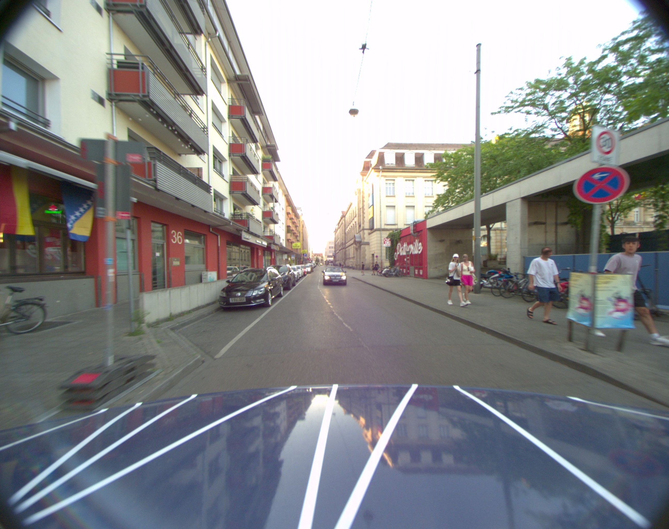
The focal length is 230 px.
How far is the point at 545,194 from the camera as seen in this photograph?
9.61 meters

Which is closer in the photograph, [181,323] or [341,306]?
[181,323]

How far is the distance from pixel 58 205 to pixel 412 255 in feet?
73.0

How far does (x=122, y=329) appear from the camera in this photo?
5.62 m

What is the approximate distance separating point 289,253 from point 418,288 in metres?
36.3

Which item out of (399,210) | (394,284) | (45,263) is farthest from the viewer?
(399,210)

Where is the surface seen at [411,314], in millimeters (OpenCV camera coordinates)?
(2445, 1542, 7647)

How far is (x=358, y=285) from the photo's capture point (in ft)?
59.4

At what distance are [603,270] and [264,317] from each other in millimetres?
8112

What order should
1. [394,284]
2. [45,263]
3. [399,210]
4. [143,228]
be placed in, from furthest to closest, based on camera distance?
[399,210] → [394,284] → [143,228] → [45,263]

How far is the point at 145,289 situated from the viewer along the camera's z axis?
8.89 metres

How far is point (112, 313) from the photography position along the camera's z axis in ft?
22.9

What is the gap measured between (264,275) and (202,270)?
583cm

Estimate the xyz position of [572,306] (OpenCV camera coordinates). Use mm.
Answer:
(4222, 699, 4189)

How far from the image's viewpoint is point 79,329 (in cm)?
563

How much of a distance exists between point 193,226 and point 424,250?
16.7m

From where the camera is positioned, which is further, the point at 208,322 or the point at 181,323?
the point at 208,322

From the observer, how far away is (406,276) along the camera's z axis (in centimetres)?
2445

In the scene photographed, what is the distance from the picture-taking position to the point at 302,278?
2625 cm

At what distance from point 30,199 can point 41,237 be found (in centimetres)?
93

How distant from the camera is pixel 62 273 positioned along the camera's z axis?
6.40 meters

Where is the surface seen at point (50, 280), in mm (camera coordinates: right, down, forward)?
(-7431, 355, 6123)

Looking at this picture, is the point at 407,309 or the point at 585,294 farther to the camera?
the point at 407,309
